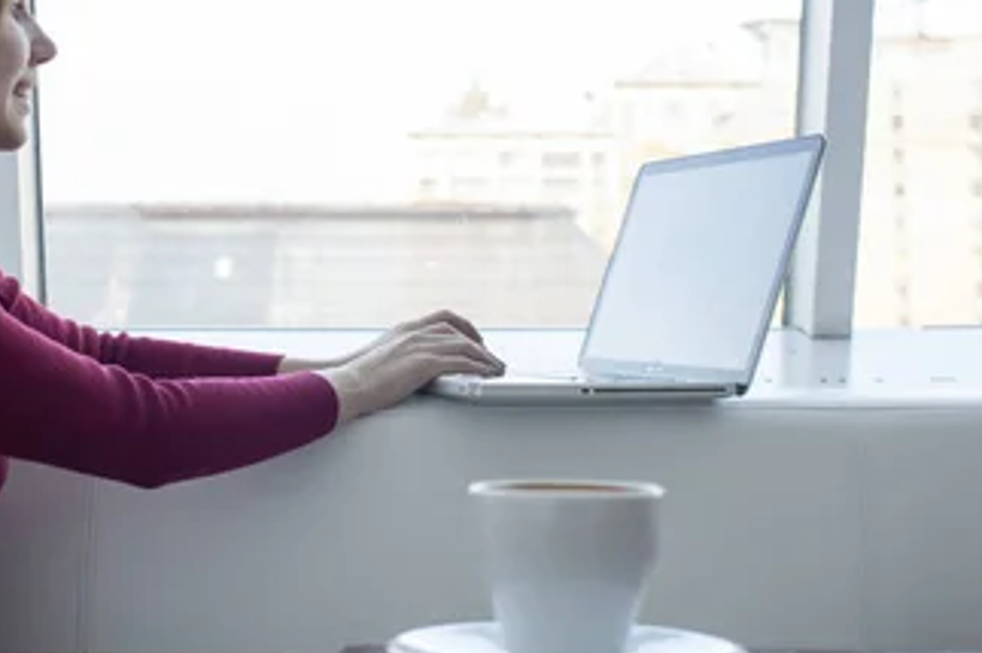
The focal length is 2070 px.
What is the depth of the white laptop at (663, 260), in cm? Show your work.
Opposite edges: (434, 393), (822, 136)
True span ≈ 46.7 cm
Span in the image = √((822 − 434)² + (393 − 136)²) = 465 px
Distance from the camera = focal length × true span / span in the image = 2070 × 46.7 / 465 = 207.9 cm
